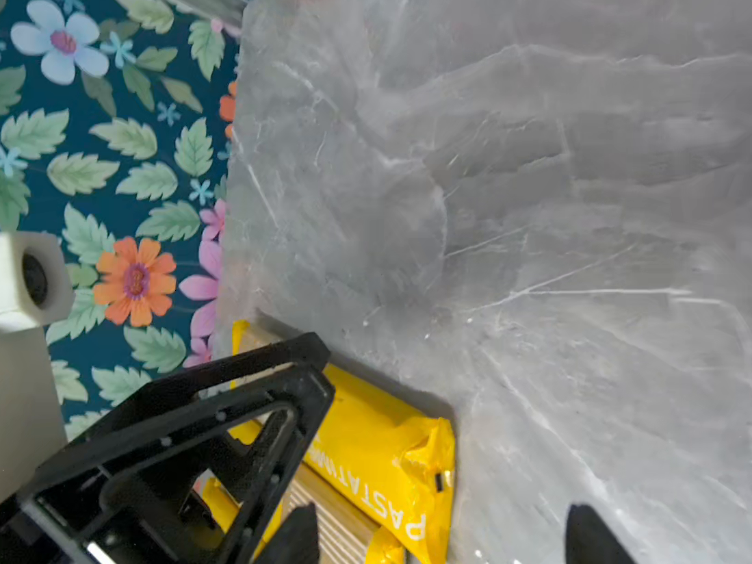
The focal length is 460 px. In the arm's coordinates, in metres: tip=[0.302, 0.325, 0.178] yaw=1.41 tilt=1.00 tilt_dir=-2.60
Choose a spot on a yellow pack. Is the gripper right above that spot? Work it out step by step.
Yellow pack: pixel (382, 452)
Where the gripper would land: (433, 527)
Error right in the image ≈ -0.172 m
Error up in the image ≈ -0.014 m, after correcting for the viewing angle (in raw pixels, the point is above the landing spot)
Image right, in the arm's axes = (cos(yaw), sin(yaw)) = (cos(1.41), sin(1.41)) = (0.160, 0.987)
Image up, in the arm's axes = (-sin(yaw), cos(yaw)) = (-0.987, 0.160)
Move = error right * image right + error up * image up = -0.172 * (0.160, 0.987) + (-0.014) * (-0.987, 0.160) = (-0.014, -0.172) m
Target = tip + move = (0.302, 0.325) + (-0.014, -0.172) = (0.288, 0.153) m
Length of the move = sqrt((-0.014)^2 + (-0.172)^2) = 0.173 m
Lined up (within 0.02 m)? 0.173 >= 0.02, so no
